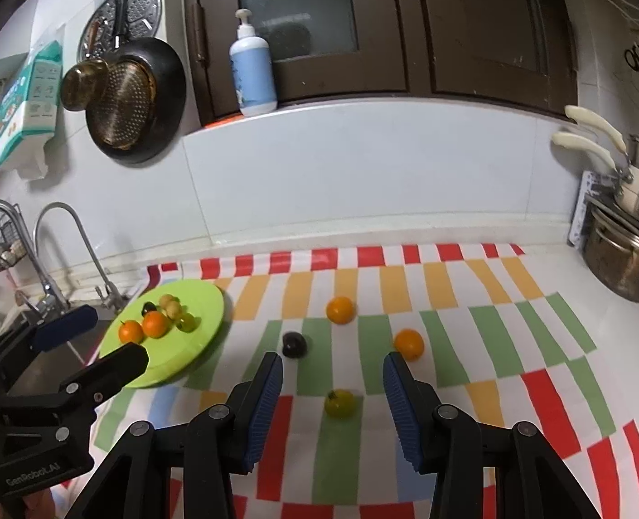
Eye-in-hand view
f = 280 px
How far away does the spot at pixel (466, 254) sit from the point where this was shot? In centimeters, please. 41.6
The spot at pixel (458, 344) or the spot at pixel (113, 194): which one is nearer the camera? spot at pixel (458, 344)
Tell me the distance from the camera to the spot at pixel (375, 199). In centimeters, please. 43.0
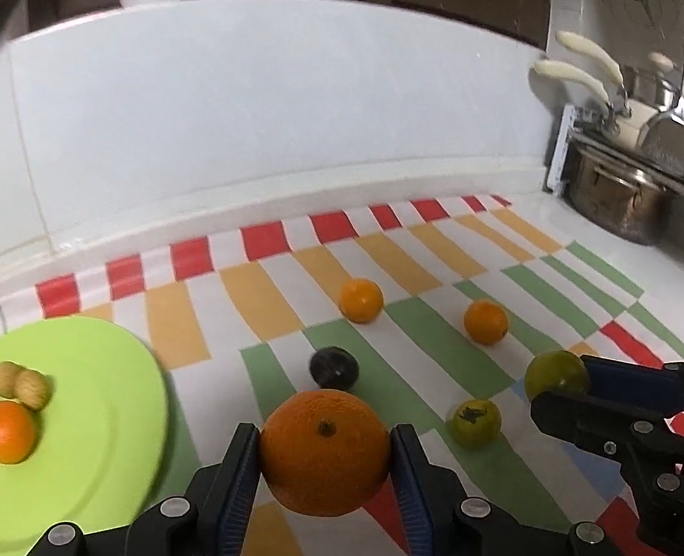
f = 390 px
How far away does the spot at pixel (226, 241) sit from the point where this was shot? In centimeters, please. 36.5
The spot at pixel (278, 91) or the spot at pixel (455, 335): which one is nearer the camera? spot at pixel (455, 335)
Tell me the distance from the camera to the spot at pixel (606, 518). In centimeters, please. 15.9
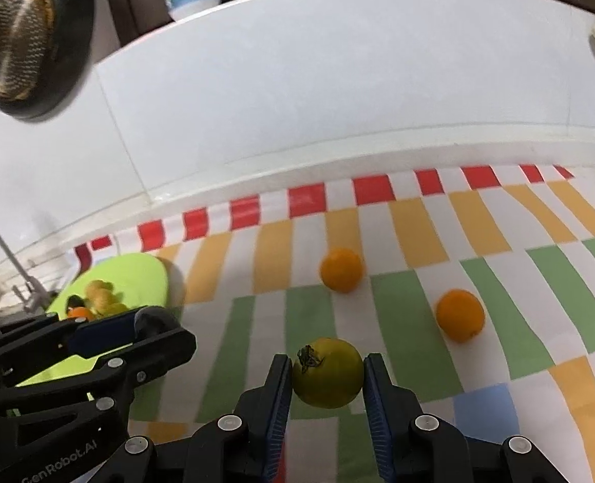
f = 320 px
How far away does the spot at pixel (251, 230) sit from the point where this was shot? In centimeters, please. 34.7
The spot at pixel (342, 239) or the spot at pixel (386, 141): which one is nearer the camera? spot at pixel (342, 239)
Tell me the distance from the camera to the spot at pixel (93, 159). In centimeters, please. 34.6
